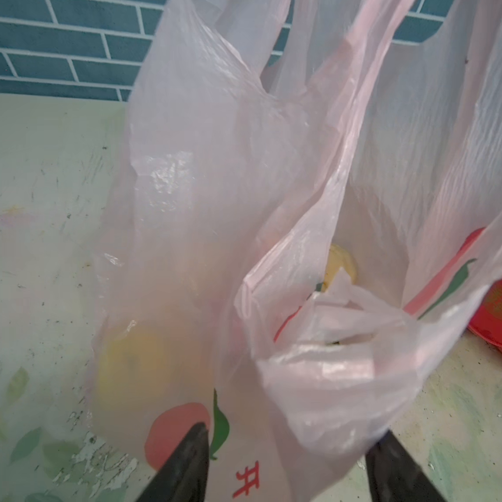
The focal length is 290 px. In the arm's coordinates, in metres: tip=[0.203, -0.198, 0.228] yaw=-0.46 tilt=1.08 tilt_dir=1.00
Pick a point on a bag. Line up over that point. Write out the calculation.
Bag: at (277, 159)
Where the gripper would land: (232, 466)
Gap right in the image ≈ -0.004 m
Gap up in the image ≈ 0.114 m
Image right, in the arm's axes = (cos(yaw), sin(yaw)) = (cos(-0.46), sin(-0.46)) = (0.896, -0.444)
Image up, in the arm's axes = (-sin(yaw), cos(yaw)) = (0.444, 0.896)
Move = gap right · image right + gap up · image up = -0.004 · (0.896, -0.444) + 0.114 · (0.444, 0.896) = (0.047, 0.104) m
Goal = tip + move = (0.203, -0.198) + (0.047, 0.104) = (0.250, -0.094) m
Distance to move = √(0.047² + 0.104²) = 0.114 m
Lined up already (within 0.02 m)? 0.114 ≥ 0.02, so no
